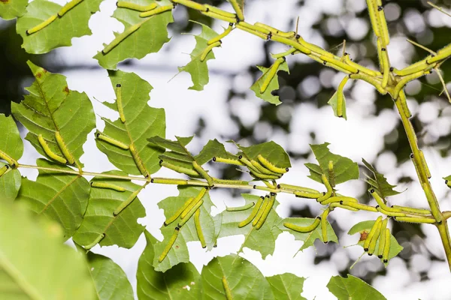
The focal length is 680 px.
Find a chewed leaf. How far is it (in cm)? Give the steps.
Location: (195, 59)
Endpoints: (194, 89), (206, 25)
Apparent size = sqrt((206 - 194)^2 + (89 - 25)^2) = 65 px
Actual size ≈ 4.2 cm
Distance = focal length * actual size / apparent size = 680 * 4.2 / 65 = 43.9 cm
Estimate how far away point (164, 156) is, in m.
0.420
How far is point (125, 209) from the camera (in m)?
0.432
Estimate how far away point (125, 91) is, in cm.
42.0
